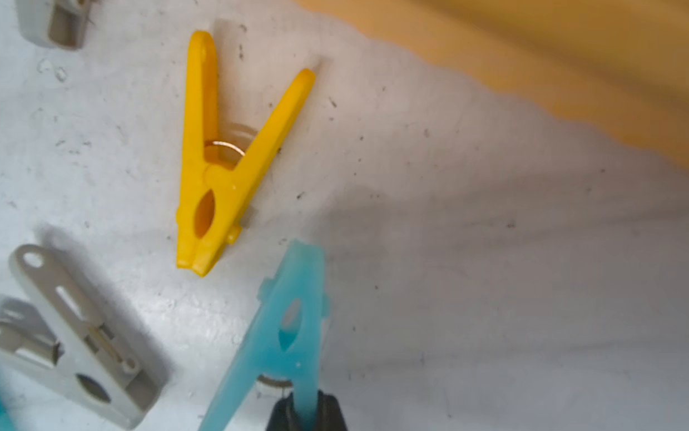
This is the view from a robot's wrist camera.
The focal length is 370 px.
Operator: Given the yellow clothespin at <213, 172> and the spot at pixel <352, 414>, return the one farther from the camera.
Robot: I think the spot at pixel <352, 414>.
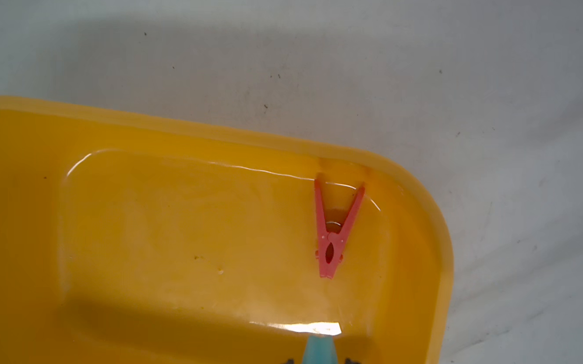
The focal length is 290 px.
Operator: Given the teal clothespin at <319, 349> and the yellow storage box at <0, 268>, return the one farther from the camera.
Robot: I think the yellow storage box.
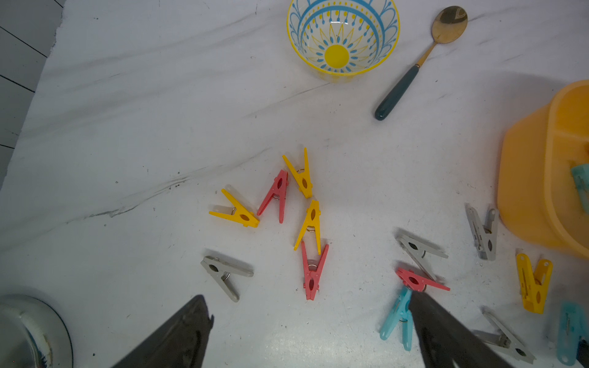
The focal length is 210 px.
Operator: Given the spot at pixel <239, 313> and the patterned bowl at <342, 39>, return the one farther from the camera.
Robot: I think the patterned bowl at <342, 39>.
